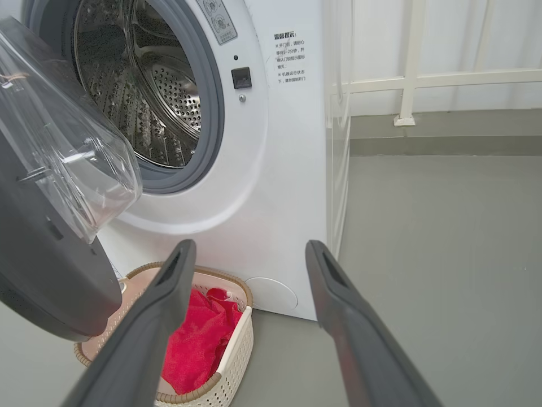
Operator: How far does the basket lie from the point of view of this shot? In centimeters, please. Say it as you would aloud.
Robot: thirty-eight centimetres
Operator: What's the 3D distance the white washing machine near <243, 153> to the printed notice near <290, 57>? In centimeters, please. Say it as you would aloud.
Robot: fourteen centimetres
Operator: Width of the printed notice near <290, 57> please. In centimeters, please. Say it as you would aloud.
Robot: three centimetres
